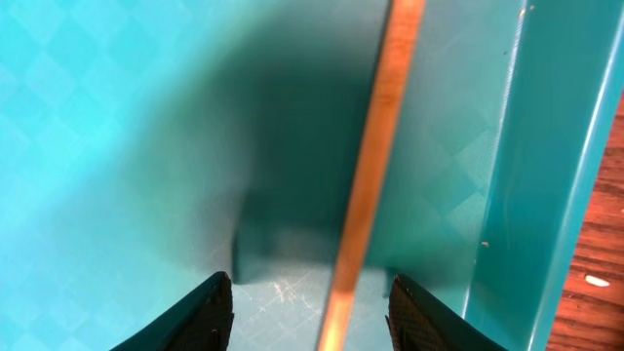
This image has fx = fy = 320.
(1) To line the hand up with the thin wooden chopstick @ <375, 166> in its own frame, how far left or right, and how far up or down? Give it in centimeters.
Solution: 1.9 cm to the right / 3.6 cm up
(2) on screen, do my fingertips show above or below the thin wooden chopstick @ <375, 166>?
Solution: below
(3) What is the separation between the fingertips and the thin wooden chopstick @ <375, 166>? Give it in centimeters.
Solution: 4.2 cm
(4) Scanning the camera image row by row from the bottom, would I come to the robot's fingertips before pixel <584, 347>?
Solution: no
